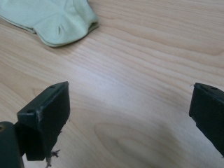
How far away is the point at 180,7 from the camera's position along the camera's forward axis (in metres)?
0.20

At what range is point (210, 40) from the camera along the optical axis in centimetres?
16.2

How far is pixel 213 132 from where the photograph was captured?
7.5 centimetres

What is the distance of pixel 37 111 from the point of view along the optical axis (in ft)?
0.20

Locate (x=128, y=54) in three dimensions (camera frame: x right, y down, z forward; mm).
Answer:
(18, -31, 164)

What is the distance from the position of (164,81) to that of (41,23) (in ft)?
0.53

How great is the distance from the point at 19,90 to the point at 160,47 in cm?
15.5

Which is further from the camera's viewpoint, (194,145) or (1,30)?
(1,30)

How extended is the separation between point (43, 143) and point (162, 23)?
18.1 cm

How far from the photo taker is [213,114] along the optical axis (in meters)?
0.07

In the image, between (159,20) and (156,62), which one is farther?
(159,20)

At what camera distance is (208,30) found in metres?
0.17

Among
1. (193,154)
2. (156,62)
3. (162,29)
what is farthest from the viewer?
(162,29)

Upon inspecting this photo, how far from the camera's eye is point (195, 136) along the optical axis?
0.11 meters

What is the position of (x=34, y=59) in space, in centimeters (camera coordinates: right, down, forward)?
(-9.0, -2.9, 17.7)

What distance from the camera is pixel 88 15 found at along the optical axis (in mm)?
179

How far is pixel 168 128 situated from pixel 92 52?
4.38 inches
